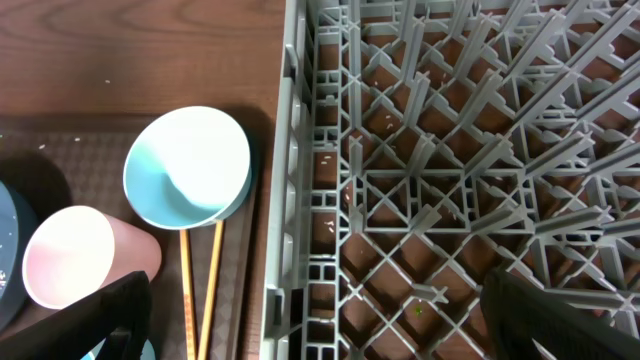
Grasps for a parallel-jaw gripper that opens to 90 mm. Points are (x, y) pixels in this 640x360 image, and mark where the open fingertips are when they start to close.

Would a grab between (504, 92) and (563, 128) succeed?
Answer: No

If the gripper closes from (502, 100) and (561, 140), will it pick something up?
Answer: No

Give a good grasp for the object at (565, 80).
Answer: [[530, 85], [567, 102]]

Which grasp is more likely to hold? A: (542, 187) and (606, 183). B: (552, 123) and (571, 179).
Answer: B

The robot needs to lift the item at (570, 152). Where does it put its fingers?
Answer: [[560, 130], [569, 171]]

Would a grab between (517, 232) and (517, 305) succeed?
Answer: No

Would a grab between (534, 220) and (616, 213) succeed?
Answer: Yes

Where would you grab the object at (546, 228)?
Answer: [[553, 199], [599, 243]]

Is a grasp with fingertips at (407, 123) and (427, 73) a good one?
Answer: Yes

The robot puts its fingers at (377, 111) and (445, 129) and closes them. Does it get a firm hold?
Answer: No

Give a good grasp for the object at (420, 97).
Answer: [[382, 97], [452, 97]]

